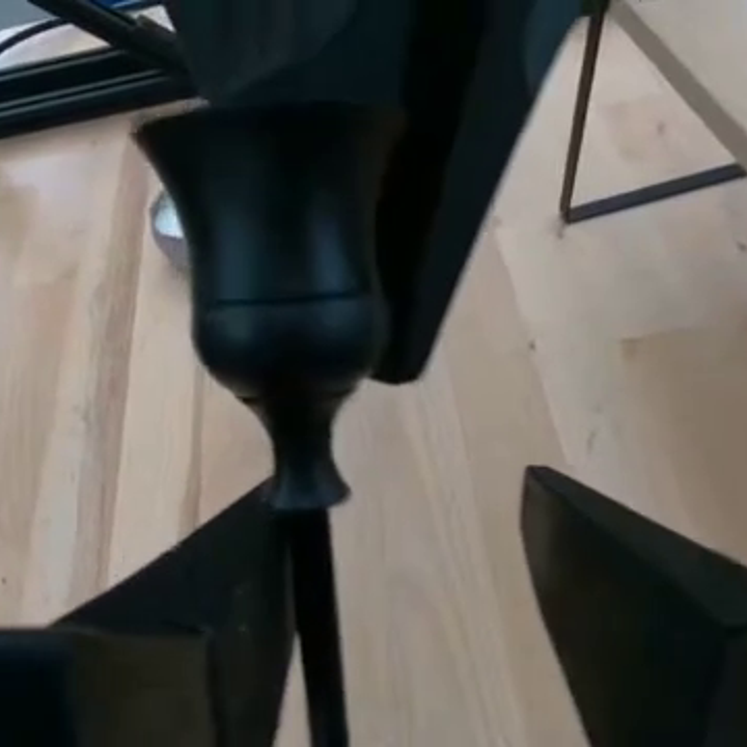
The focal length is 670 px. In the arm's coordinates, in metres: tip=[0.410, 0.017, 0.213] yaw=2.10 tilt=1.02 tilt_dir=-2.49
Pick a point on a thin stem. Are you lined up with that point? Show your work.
Thin stem: pixel (308, 602)
Going straight down, the gripper lands at: (410, 489)
Error right in the picture ≈ -0.013 m
Error up in the picture ≈ -0.022 m
Picture right, in the arm's axes = (cos(yaw), sin(yaw)) = (cos(2.10), sin(2.10)) = (-0.505, 0.863)
Picture up, in the arm's axes = (-sin(yaw), cos(yaw)) = (-0.863, -0.505)
Move = error right × picture right + error up × picture up = -0.013 × (-0.505, 0.863) + (-0.022) × (-0.863, -0.505) = (0.026, 0.000) m
New position = tip + move = (0.410, 0.017) + (0.026, 0.000) = (0.436, 0.017) m
Distance to move = √(0.026² + 0.000²) = 0.026 m
Lined up (within 0.02 m)? 0.026 ≥ 0.02, so no
